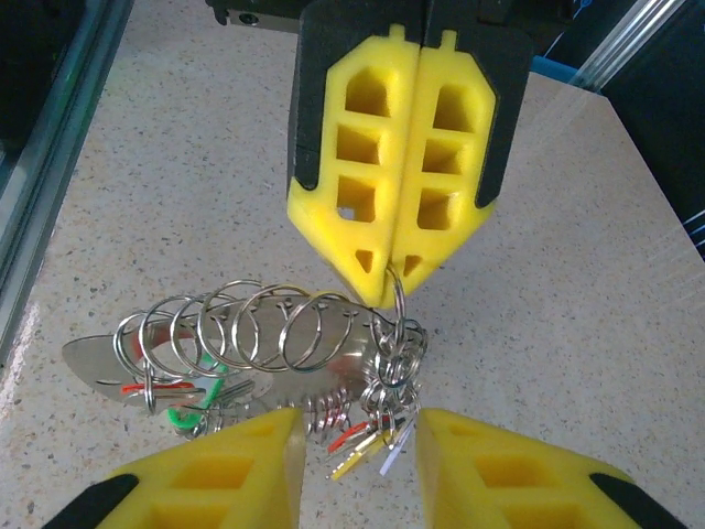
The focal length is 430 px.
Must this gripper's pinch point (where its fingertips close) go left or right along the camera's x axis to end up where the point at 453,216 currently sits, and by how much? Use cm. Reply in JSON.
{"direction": "right", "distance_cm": 2.3}

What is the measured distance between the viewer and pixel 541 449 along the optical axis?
7.0 centimetres

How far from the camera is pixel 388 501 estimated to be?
0.266 metres

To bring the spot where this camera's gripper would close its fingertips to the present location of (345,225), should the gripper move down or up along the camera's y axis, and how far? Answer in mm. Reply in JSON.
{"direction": "up", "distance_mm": 45}

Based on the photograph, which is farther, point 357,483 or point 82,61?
point 82,61

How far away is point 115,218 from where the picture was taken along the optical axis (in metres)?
0.301

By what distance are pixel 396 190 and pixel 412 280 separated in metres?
0.024

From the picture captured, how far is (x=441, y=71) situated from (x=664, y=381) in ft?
1.462

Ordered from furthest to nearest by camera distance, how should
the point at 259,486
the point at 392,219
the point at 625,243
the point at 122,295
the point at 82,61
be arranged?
the point at 625,243 → the point at 82,61 → the point at 122,295 → the point at 392,219 → the point at 259,486

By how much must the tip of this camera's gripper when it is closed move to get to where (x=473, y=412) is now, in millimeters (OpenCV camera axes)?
(87, 72, 227)

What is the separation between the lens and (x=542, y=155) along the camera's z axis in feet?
1.796

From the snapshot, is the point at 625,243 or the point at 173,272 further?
the point at 625,243

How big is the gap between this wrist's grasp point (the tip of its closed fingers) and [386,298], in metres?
0.033

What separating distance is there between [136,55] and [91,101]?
0.072 m

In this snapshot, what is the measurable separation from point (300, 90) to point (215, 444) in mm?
71

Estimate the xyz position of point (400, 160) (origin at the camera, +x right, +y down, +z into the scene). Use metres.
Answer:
(0.011, -0.025, 0.099)

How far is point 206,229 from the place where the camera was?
32.2 centimetres

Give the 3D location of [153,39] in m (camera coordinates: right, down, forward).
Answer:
(-0.193, -0.221, 0.410)

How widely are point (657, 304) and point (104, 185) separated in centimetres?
54.6

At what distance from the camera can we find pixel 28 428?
223 millimetres

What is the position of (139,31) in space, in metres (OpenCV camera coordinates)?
(-0.206, -0.228, 0.409)

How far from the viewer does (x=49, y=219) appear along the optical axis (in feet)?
0.945

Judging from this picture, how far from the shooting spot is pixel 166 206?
32.0 centimetres

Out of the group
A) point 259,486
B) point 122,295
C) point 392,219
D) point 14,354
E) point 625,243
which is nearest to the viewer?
point 259,486

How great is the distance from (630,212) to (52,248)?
620 mm

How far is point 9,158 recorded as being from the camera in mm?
299

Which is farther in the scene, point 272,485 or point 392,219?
point 392,219
